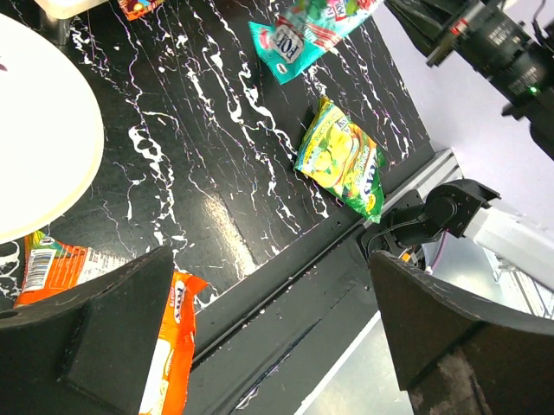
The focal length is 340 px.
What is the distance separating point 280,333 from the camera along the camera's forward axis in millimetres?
398

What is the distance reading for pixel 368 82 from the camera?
62.4cm

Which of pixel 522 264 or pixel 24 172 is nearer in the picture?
pixel 24 172

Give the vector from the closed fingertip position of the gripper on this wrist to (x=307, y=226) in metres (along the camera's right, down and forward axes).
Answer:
(0.042, 0.003, 0.313)

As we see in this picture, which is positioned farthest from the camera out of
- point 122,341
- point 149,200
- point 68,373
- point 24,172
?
point 149,200

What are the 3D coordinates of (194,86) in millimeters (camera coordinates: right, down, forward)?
(-101, -150, 405)

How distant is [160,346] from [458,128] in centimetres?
72.1

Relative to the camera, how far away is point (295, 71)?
433 mm

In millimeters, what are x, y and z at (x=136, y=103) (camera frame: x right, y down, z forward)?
(-151, -115, 358)

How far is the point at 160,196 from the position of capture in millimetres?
352

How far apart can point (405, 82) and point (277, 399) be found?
65.1 centimetres

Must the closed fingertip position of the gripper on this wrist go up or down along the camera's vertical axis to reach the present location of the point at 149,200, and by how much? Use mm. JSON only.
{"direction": "up", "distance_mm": 30}

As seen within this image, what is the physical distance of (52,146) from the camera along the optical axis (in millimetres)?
297

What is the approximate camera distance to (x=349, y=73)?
0.59 meters

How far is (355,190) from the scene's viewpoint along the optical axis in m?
0.50

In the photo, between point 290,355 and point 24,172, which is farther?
point 290,355

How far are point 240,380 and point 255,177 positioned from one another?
9.23 inches

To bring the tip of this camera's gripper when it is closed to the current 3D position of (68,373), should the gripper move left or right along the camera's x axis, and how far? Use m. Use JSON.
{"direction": "left", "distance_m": 0.043}

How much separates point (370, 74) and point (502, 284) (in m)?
0.56

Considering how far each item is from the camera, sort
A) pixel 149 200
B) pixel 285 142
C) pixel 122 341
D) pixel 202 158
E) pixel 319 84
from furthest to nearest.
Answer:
pixel 319 84 → pixel 285 142 → pixel 202 158 → pixel 149 200 → pixel 122 341

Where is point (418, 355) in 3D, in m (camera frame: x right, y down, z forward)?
(0.043, 0.044, 0.102)

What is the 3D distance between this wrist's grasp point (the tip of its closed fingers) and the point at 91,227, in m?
0.23

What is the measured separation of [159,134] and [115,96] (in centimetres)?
5.6

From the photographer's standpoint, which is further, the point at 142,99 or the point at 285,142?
the point at 285,142

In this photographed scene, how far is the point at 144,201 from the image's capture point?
1.120 ft

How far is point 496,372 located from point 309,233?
39.8 cm

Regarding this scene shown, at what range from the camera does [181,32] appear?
0.41 m
